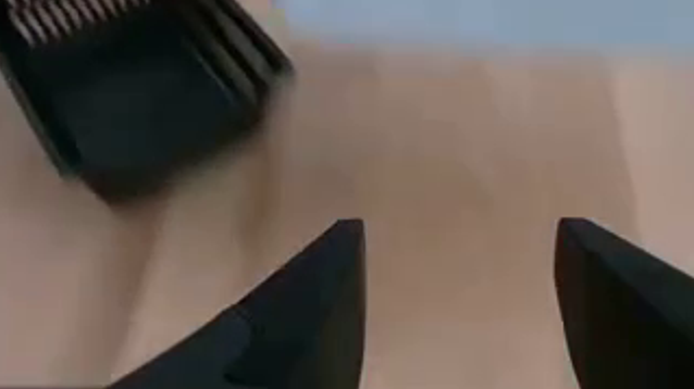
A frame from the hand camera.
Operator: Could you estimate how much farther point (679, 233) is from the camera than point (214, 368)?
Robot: 27.8 centimetres
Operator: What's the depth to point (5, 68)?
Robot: 32.6 centimetres
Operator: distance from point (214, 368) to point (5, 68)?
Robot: 30.9 centimetres
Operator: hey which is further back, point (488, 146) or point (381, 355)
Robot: Point (488, 146)
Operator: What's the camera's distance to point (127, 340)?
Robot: 30.3 centimetres
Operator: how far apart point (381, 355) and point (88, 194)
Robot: 15.7 centimetres
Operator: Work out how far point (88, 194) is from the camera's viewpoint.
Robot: 34.1 centimetres
